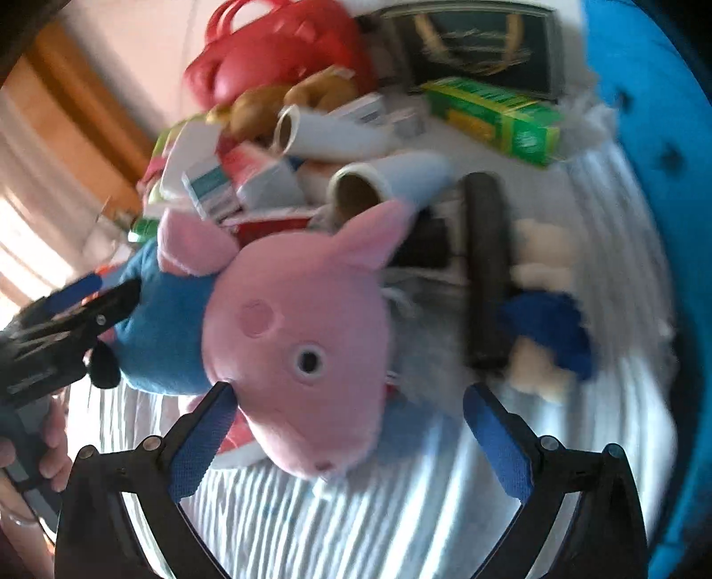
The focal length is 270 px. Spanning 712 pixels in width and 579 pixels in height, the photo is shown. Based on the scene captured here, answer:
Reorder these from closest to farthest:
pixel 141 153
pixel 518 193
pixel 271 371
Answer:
pixel 271 371 → pixel 518 193 → pixel 141 153

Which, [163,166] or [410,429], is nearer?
[410,429]

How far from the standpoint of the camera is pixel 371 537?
126 millimetres

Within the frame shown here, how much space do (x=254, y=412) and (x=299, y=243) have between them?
7.1cm

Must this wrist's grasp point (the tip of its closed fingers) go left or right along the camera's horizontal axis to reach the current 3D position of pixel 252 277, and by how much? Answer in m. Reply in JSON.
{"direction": "left", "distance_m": 0.040}

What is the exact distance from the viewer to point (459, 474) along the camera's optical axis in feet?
0.42

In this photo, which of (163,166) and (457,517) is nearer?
(457,517)

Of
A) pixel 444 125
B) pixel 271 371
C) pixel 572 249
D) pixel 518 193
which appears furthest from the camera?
pixel 444 125

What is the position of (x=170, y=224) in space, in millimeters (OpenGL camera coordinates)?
(-79, 35, -97)

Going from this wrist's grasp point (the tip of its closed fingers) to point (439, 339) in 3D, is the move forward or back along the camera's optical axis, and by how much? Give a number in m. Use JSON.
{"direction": "forward", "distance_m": 0.044}

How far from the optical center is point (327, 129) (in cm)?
20.1

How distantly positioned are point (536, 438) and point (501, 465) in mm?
15

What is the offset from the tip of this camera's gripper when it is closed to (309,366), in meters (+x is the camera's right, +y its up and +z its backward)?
(-0.016, 0.013, 0.030)

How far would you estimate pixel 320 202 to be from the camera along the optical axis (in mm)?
229

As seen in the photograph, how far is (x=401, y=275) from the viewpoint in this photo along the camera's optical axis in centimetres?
19.9

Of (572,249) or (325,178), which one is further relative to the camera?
(325,178)

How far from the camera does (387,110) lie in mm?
348

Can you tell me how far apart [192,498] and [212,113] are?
0.43m

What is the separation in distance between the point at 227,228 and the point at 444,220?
17.2 centimetres

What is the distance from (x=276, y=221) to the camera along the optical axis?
0.600ft

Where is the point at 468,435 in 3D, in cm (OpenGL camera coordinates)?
(7.0, -7.8, -13.9)

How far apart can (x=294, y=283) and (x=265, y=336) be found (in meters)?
0.02

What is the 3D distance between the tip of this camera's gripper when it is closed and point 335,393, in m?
0.03

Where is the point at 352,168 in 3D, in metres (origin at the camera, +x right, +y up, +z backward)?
(0.001, 0.077, -0.143)

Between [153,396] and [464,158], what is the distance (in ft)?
1.42

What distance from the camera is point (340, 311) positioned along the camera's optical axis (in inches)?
4.03

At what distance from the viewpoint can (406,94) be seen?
0.36m
